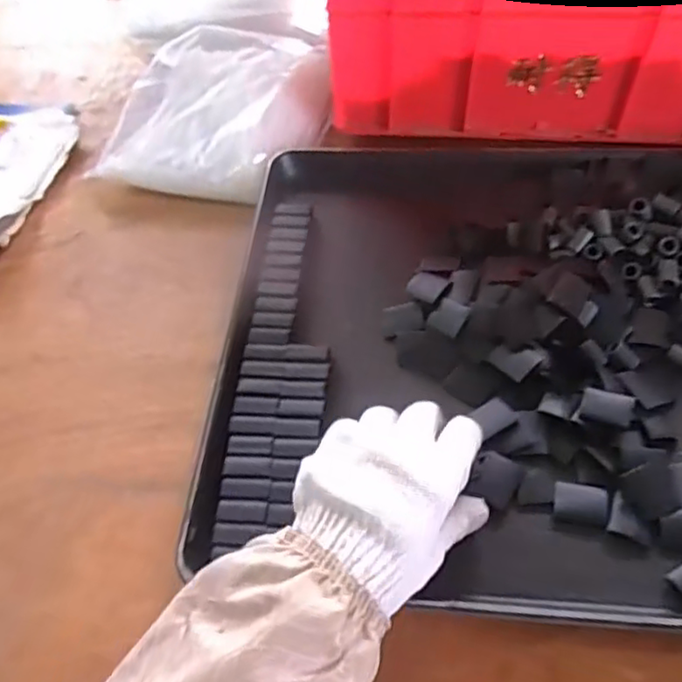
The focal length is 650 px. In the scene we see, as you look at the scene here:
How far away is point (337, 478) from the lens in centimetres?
33.6

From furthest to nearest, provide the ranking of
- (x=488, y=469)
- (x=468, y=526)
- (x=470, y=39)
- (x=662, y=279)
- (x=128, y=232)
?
1. (x=128, y=232)
2. (x=470, y=39)
3. (x=662, y=279)
4. (x=488, y=469)
5. (x=468, y=526)

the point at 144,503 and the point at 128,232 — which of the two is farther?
the point at 128,232

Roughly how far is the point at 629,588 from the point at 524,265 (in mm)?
233

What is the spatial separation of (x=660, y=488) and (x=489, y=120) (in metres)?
0.361

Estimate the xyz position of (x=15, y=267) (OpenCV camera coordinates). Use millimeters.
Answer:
(-288, -65, 575)

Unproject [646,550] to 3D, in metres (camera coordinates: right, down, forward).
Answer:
(0.185, 0.127, 0.394)

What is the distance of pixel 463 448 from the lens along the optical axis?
0.379 m

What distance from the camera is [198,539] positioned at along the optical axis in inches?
15.72

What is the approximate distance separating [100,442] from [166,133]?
1.015 feet

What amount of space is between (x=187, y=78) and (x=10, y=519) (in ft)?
1.441

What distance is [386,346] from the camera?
493mm

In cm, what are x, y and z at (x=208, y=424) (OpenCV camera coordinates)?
(-9.1, 5.7, 44.8)

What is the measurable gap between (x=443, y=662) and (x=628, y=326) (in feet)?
0.873

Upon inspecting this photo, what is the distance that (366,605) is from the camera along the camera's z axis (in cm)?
30.3

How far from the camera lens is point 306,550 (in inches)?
12.33

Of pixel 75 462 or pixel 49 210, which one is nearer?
pixel 75 462

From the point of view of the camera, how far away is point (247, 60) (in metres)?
0.641

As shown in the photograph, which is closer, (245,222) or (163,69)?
(245,222)

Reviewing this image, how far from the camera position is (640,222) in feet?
1.658

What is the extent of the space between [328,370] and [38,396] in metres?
0.226

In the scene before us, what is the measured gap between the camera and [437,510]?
1.105 feet

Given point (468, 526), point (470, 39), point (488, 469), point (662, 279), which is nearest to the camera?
point (468, 526)
